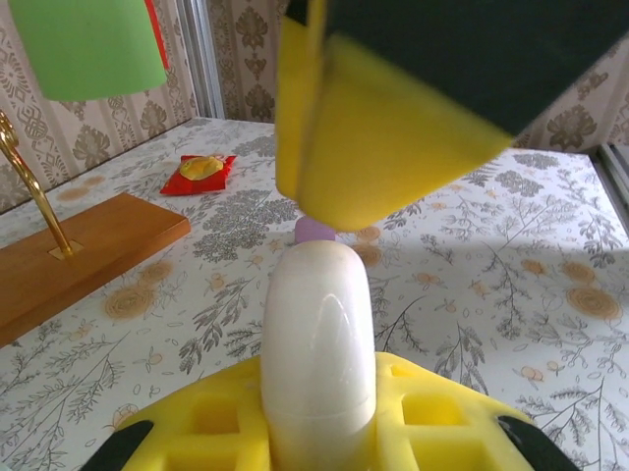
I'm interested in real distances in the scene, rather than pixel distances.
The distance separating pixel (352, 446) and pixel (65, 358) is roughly 30.9 centimeters.
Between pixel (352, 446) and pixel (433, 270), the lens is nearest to pixel (352, 446).
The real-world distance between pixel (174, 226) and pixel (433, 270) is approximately 27.2 centimeters.
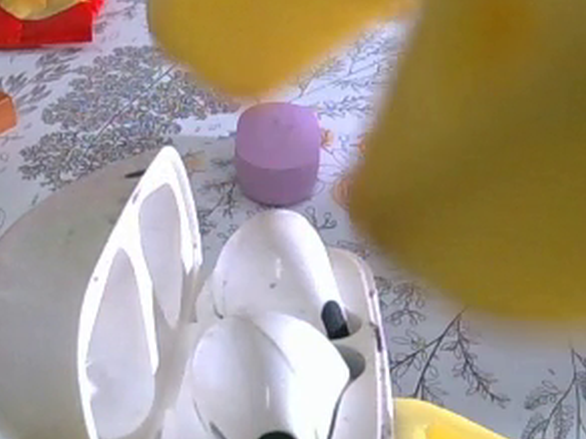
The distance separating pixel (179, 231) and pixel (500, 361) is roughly 23.4 centimeters.
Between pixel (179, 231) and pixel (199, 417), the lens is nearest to pixel (199, 417).
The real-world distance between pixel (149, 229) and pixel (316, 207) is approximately 28.7 centimeters.
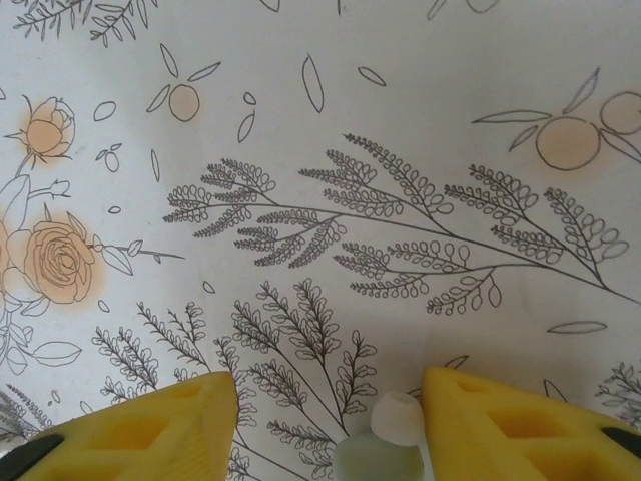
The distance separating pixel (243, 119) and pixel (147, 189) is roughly 3.5 centimeters.
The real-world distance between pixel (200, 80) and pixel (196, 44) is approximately 0.9 centimeters.
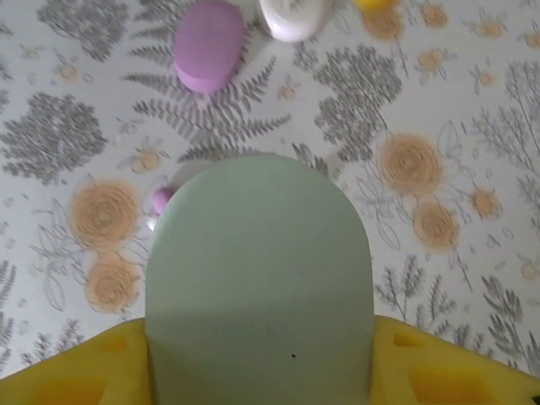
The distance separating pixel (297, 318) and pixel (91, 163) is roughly 23.6 centimeters.
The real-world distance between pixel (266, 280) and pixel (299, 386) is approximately 1.9 centimeters.
